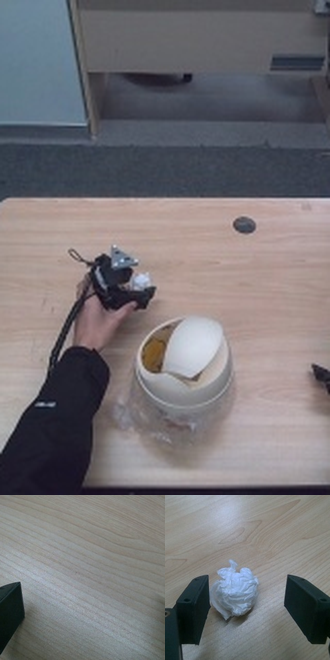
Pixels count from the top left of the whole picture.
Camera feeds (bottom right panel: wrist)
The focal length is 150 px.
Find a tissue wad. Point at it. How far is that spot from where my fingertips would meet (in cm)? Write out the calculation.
Where the fingertips would meet: pixel (244, 587), depth ≈ 11.4 cm
Tissue wad: pixel (235, 590), depth ≈ 10.1 cm
Forward = object depth − fingertip depth = 10.1 − 11.4 = -1.3 cm
Right of the fingertips ≈ -0.7 cm
Down from the fingertips ≈ 0.2 cm
Distance = √(forward² + right² + down²) = √((-1.3)² + (-0.7)² + 0.2²) = 1.5 cm
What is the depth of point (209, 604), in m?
0.11
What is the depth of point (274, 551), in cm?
15.5
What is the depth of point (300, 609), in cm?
8.1
